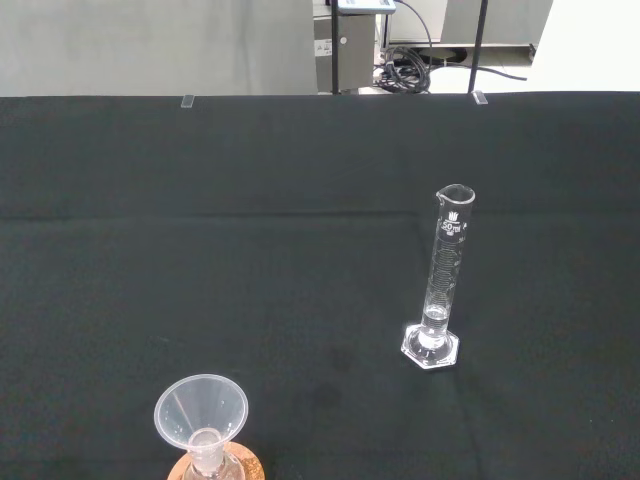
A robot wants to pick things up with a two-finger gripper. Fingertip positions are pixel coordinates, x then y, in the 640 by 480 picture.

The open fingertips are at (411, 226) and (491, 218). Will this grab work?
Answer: Yes

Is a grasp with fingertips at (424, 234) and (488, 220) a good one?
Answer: Yes

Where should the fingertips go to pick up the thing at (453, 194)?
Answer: [[434, 206], [473, 234]]

